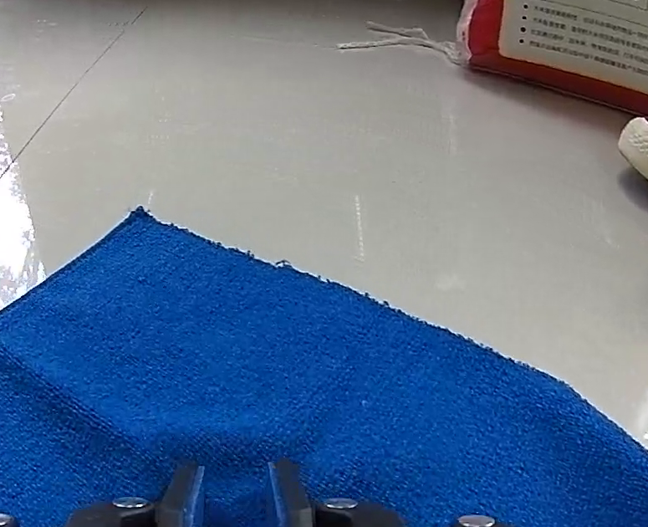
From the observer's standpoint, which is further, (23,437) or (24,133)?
(24,133)

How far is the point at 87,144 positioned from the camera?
341 millimetres

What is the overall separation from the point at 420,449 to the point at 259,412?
5.2 centimetres

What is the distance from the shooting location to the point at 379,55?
0.490m

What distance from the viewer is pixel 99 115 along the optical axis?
1.228 ft

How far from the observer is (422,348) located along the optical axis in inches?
8.73

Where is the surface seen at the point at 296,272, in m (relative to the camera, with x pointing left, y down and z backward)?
(0.011, 0.003, -0.253)

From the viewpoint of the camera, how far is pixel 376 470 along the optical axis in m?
0.178

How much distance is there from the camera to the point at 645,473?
0.173 m

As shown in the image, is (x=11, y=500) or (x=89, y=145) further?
(x=89, y=145)

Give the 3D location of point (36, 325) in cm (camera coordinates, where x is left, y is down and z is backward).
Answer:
(10.6, 2.2, -21.6)

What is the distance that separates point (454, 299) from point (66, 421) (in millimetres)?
155

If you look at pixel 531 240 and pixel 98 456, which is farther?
pixel 531 240

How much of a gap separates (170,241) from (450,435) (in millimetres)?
143

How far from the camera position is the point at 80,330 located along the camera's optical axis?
21.7 centimetres

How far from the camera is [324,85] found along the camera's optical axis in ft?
1.399

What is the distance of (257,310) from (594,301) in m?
0.146

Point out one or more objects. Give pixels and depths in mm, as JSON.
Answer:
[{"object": "blue towel", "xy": [206, 364], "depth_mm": 209}]
